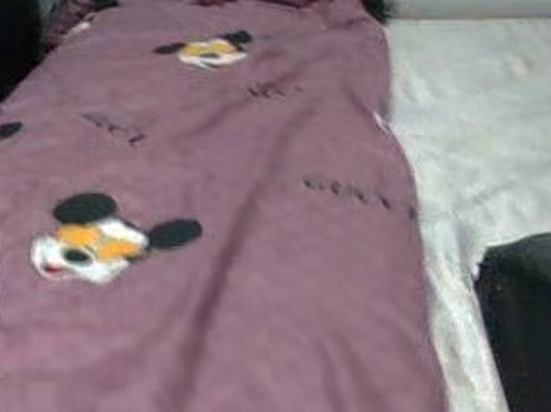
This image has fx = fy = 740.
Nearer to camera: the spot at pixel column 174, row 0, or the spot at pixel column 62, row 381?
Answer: The spot at pixel column 62, row 381
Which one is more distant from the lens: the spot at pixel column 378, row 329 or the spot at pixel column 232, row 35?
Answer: The spot at pixel column 232, row 35
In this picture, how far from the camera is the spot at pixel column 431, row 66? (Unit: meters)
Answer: 1.050 m
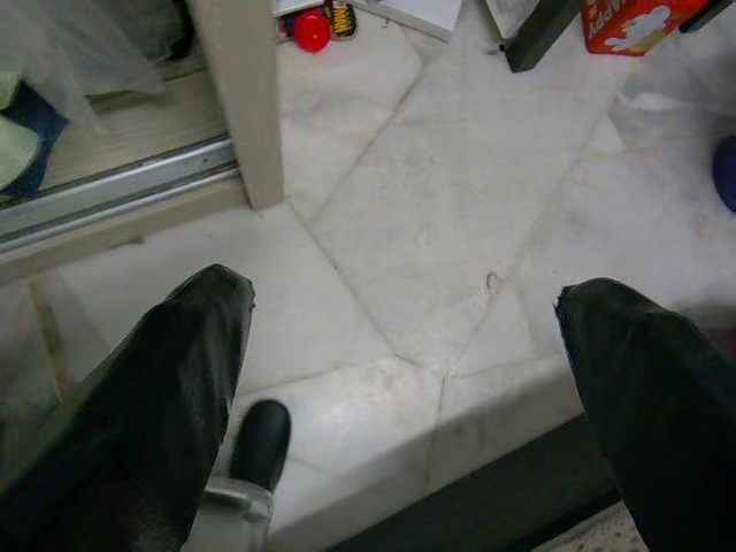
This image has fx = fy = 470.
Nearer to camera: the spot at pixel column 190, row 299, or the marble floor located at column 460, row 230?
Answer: The spot at pixel column 190, row 299
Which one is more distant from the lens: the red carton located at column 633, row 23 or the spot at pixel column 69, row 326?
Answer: The red carton located at column 633, row 23
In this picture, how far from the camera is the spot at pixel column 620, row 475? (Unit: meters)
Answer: 0.081 m
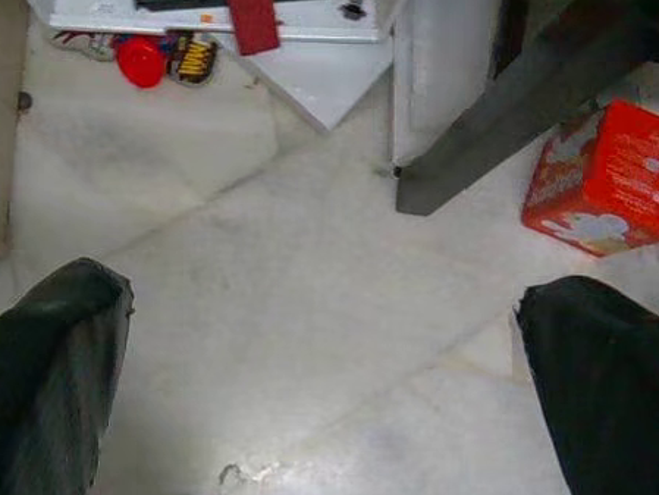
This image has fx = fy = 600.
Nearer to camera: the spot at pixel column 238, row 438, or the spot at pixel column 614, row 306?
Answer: The spot at pixel column 614, row 306
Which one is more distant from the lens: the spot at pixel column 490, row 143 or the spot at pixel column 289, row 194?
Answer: The spot at pixel column 289, row 194
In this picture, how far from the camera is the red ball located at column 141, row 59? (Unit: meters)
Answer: 0.650 m
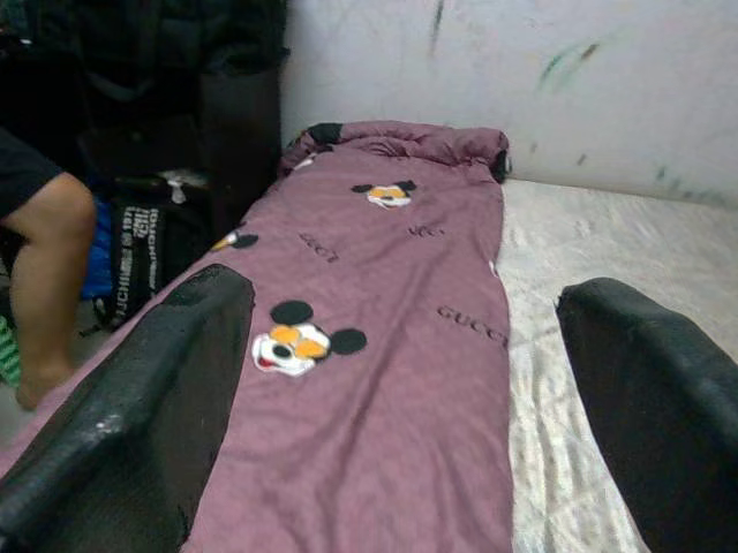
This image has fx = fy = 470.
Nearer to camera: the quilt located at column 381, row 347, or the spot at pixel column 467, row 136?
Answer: The quilt located at column 381, row 347
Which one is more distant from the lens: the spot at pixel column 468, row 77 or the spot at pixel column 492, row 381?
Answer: The spot at pixel column 468, row 77
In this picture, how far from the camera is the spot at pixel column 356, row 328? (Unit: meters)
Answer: 0.618 m
